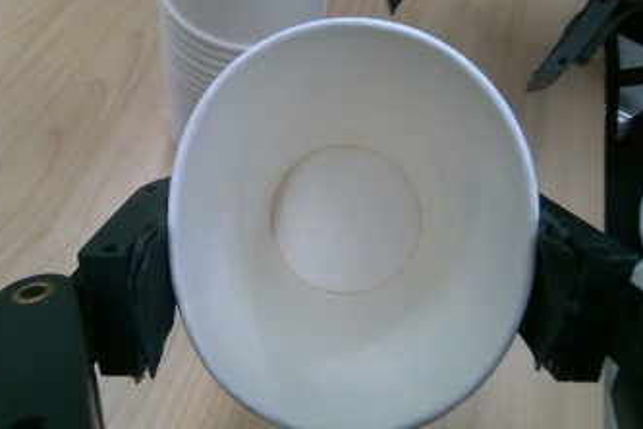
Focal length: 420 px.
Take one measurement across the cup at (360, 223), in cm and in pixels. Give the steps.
Actual size: about 7.1 cm
Edge pixels: (170, 223), (537, 223)
Size in pixels = 537 - 170 = 367 px
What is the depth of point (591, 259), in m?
0.07
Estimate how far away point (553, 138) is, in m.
0.32
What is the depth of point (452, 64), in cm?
8.1
